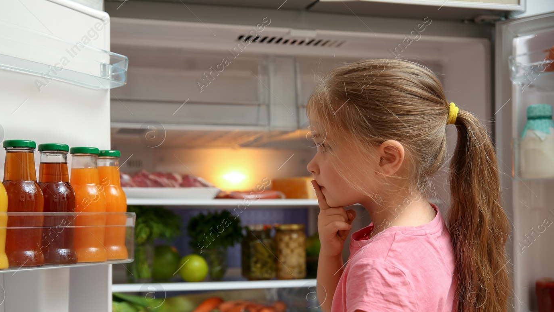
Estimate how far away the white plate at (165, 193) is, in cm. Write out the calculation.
Edge pixels: (125, 192), (218, 192)
Real size ≈ 28.9 cm
Apparent size = 218 - 125 = 93 px
Focal length ≈ 510 px
Depth = focal length × real size / apparent size = 510 × 28.9 / 93 = 158.5 cm
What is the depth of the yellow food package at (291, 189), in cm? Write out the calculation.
Edge pixels: (271, 187), (313, 187)
Real size ≈ 14.5 cm
Apparent size = 313 - 271 = 42 px
Depth = focal length × real size / apparent size = 510 × 14.5 / 42 = 176.1 cm
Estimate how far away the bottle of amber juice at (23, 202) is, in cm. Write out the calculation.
Edge pixels: (20, 139), (26, 266)
Real size ≈ 21.5 cm
Apparent size = √((26 - 20)² + (266 - 139)²) = 127 px
Depth = focal length × real size / apparent size = 510 × 21.5 / 127 = 86.3 cm
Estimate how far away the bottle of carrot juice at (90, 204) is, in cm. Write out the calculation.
Edge pixels: (84, 146), (92, 261)
Real size ≈ 22.0 cm
Apparent size = √((92 - 84)² + (261 - 146)²) = 115 px
Depth = focal length × real size / apparent size = 510 × 22.0 / 115 = 97.6 cm
